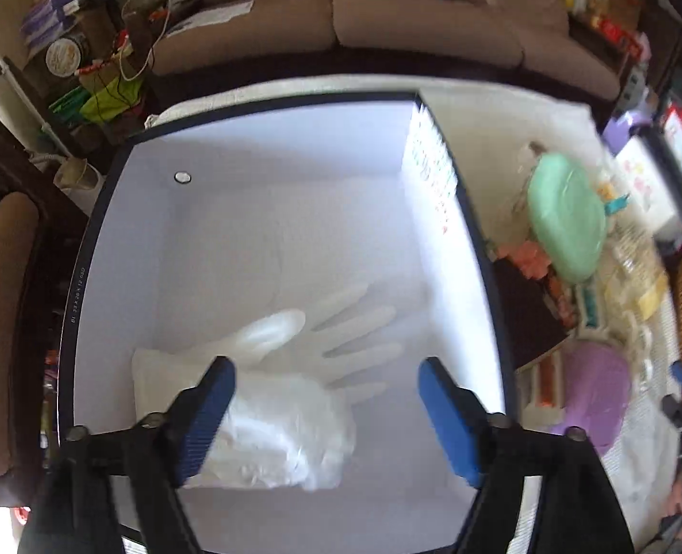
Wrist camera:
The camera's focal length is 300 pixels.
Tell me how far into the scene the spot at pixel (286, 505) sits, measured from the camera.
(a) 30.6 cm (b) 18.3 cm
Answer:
(b) 18.3 cm
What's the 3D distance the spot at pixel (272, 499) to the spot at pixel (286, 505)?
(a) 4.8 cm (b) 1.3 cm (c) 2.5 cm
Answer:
(b) 1.3 cm
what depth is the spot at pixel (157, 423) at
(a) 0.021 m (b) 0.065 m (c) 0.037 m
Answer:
(b) 0.065 m
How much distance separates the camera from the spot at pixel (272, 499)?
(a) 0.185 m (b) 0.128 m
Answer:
(a) 0.185 m
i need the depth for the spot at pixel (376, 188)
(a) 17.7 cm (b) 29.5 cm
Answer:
(b) 29.5 cm
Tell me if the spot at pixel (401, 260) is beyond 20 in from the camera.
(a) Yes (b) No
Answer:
(b) No
